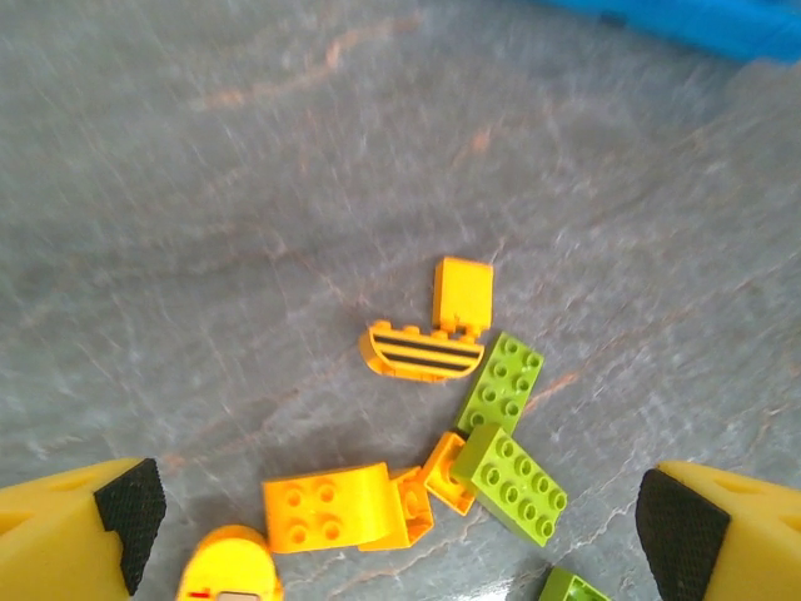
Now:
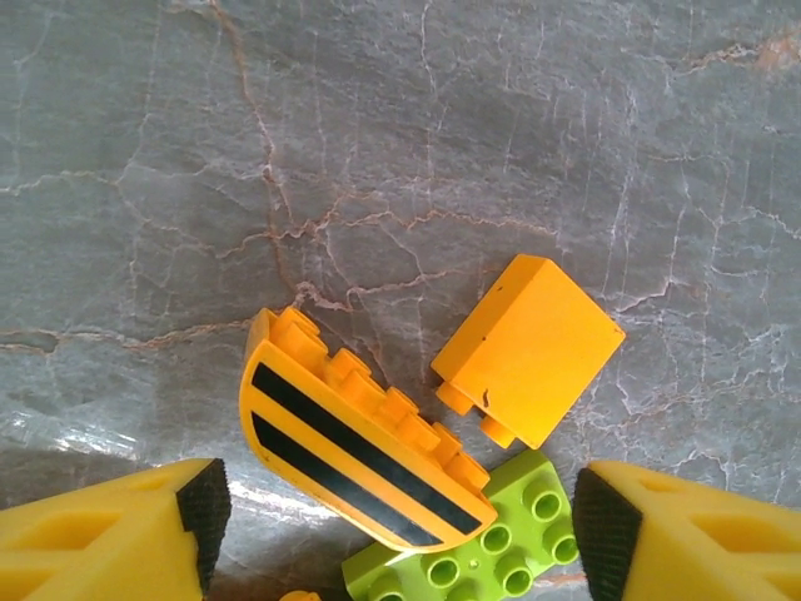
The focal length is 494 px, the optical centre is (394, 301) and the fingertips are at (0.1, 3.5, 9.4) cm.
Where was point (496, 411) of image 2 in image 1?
[464, 319]
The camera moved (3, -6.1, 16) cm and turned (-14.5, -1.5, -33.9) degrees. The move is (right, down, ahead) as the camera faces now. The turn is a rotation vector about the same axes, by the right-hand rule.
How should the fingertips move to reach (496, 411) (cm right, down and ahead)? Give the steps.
In image 1: (464, 319)
Lens distortion: small
Corrected for the turn = (464, 319) rotated by (14.5, 1.5, 33.9) degrees = (492, 240)
Parallax in y = 240 - 411 = -171 px
Pixels from centre = 240 - 301 = -61 px
Depth = (focal length × move down - pixels from centre × move ahead) / parallax = (494 × (-6.1) - (-61) × 16) / (-171) = (-3013.4 - (-976)) / (-171) = -2037.4 / (-171) = 11.9 cm
Right of the camera = (x - centre x) × depth / focal length = (496 - 394) × 11.9 / 494 = 2.5 cm
Down from the camera = (y - centre y) × depth / focal length = (411 - 301) × 11.9 / 494 = 2.6 cm
From the fingertips = (right, down, depth) - fingertips = (2.5, 2.6, 11.9) - (0.1, 3.5, 9.4) = (2.4, -0.9, 2.5) cm
Would closing now pinch that exact spot? no
